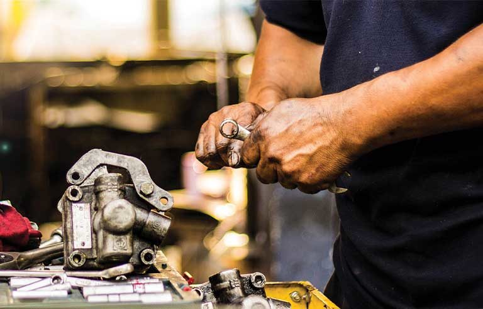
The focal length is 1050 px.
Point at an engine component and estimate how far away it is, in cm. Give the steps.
Position in the image: (112, 214)
Endpoints: (105, 151), (117, 264)
Apparent size = sqrt((117 - 105)^2 + (264 - 151)^2) = 114 px
Actual size: about 10.8 cm
Depth = focal length * actual size / apparent size = 1050 * 10.8 / 114 = 99.5 cm
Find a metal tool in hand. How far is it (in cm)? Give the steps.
Position in the image: (244, 134)
Endpoints: (221, 124), (344, 191)
Apparent size = sqrt((344 - 221)^2 + (191 - 124)^2) = 140 px
Actual size: about 14.3 cm
Depth = focal length * actual size / apparent size = 1050 * 14.3 / 140 = 107.2 cm
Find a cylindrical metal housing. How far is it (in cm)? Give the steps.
Position in the image: (151, 225)
Endpoints: (134, 210), (165, 235)
Apparent size = sqrt((165 - 134)^2 + (235 - 210)^2) = 40 px
Actual size: about 3.9 cm
Depth = focal length * actual size / apparent size = 1050 * 3.9 / 40 = 102.4 cm
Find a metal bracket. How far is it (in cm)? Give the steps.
Position in the image: (129, 166)
Endpoints: (79, 159), (172, 196)
Apparent size = sqrt((172 - 79)^2 + (196 - 159)^2) = 100 px
Actual size: about 9.8 cm
Depth = focal length * actual size / apparent size = 1050 * 9.8 / 100 = 102.9 cm
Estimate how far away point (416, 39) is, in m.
1.065
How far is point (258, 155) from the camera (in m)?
1.058
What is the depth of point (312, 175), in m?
1.043
